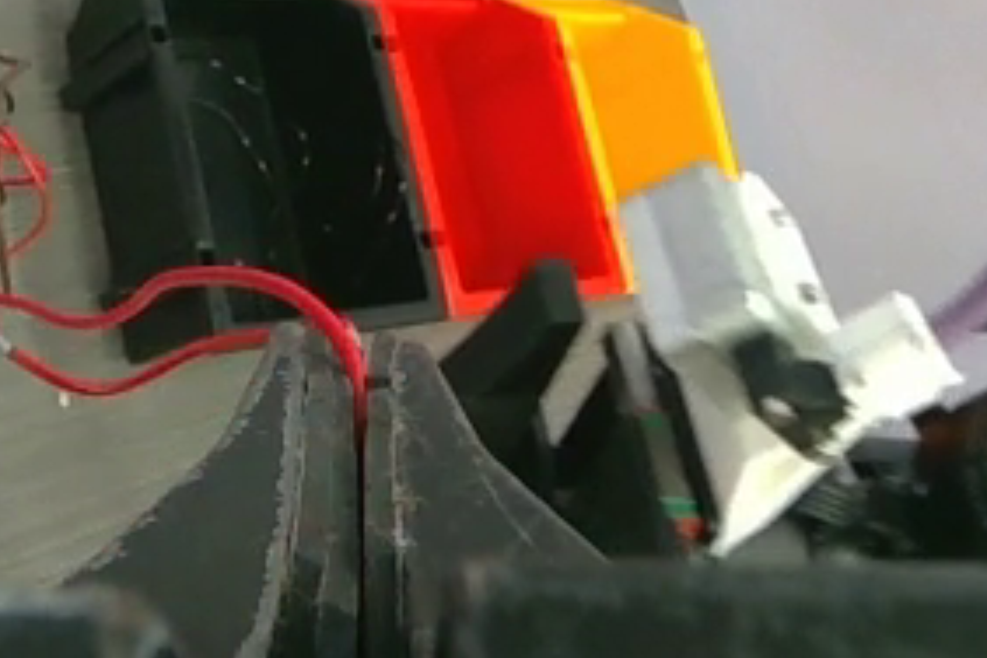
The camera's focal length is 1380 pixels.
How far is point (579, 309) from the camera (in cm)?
32.9
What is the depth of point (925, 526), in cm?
31.0
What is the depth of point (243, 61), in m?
0.645
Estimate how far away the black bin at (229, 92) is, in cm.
57.8
